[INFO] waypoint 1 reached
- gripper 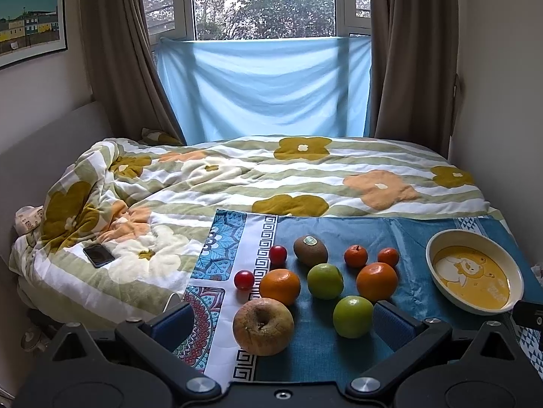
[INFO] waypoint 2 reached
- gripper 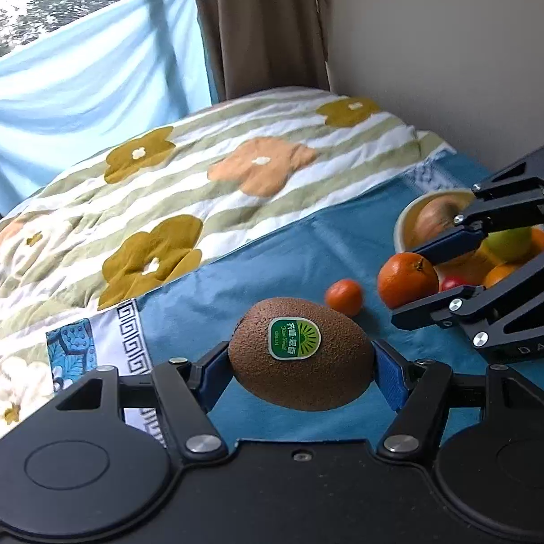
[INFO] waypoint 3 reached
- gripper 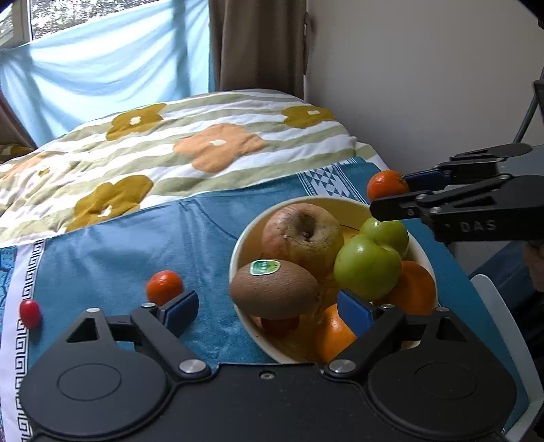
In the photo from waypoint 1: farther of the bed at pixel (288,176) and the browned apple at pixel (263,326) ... the bed
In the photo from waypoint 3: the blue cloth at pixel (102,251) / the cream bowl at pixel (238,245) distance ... 176 mm
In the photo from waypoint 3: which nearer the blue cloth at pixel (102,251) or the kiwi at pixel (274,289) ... the kiwi
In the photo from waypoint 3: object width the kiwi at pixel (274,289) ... 42 mm
